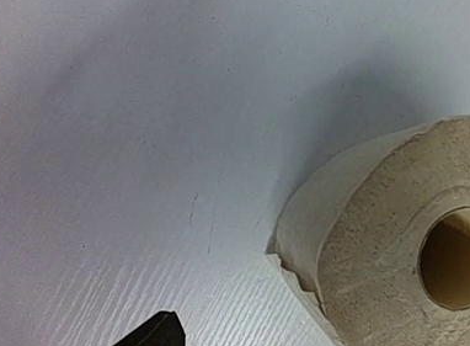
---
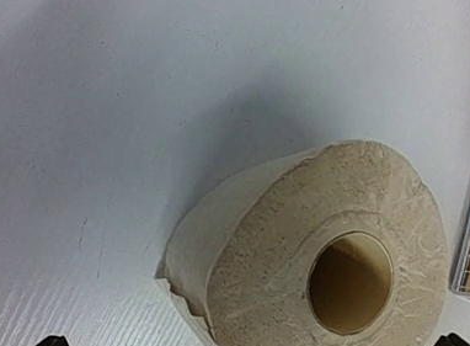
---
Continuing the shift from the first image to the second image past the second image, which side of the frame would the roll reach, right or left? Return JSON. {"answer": "left"}
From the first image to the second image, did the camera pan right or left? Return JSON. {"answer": "right"}
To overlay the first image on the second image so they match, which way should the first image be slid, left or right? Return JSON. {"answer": "left"}
